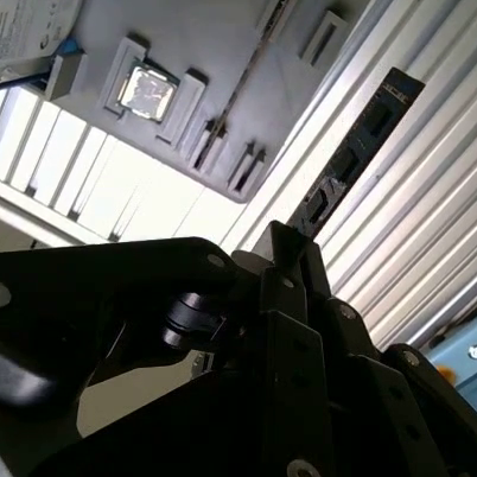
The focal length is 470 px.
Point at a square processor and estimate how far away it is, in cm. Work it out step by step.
Pixel: (148, 91)
Edge pixels: (125, 81), (168, 103)
Span in the image = √((168 - 125)² + (103 - 81)²) = 48 px
Real span ≈ 3.4 cm
Depth = focal length × real span / span in the image = 470 × 3.4 / 48 = 33.3 cm
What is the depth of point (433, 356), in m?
0.432
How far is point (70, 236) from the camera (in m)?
0.425
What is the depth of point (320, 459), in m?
0.067
